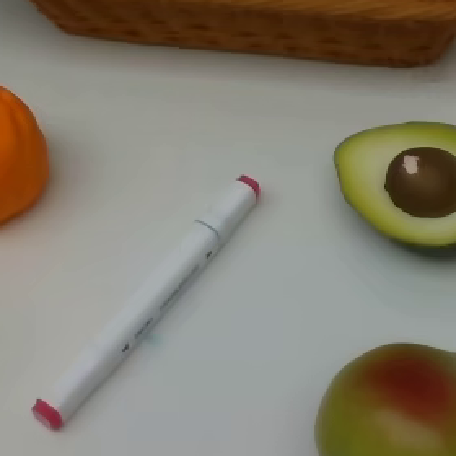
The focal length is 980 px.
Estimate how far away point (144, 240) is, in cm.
47.6
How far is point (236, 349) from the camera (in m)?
0.429
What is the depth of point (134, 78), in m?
0.554
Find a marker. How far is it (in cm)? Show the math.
Location: (147, 295)
Edge pixels: (44, 423), (254, 182)
Span in pixels = √((254 − 44)² + (423 − 182)²) = 320 px
Actual span ≈ 14.9 cm
Depth = focal length × actual span / span in pixels = 980 × 14.9 / 320 = 45.6 cm
